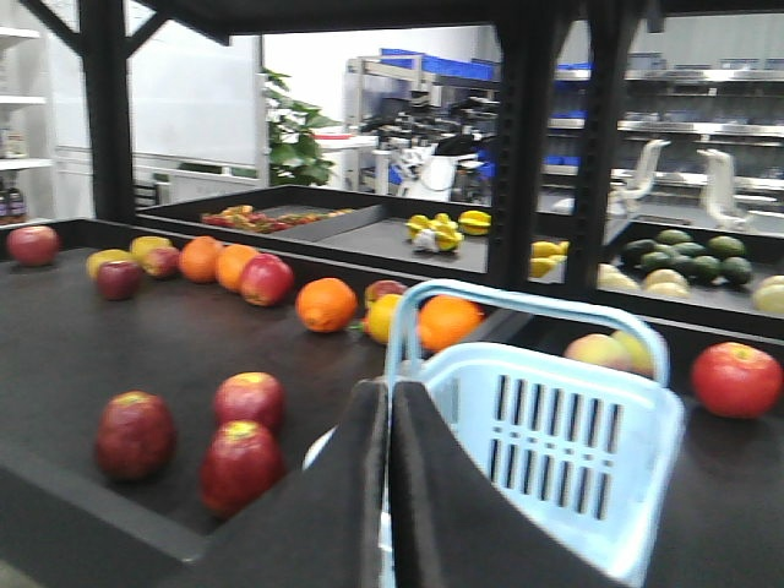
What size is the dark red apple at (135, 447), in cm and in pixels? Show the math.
Physical size ≈ 8.2 cm
Endpoints: (135, 391), (135, 479)
Apparent size = 479 - 391 = 88 px
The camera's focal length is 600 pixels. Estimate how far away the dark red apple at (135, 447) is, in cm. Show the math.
Depth = focal length · physical size / apparent size = 600 · 8.2 / 88 = 55.9 cm
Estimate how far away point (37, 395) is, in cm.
75.8
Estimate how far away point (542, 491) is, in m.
0.563
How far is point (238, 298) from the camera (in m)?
1.162
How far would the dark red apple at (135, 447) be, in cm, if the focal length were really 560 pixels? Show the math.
Depth = focal length · physical size / apparent size = 560 · 8.2 / 88 = 52.2 cm
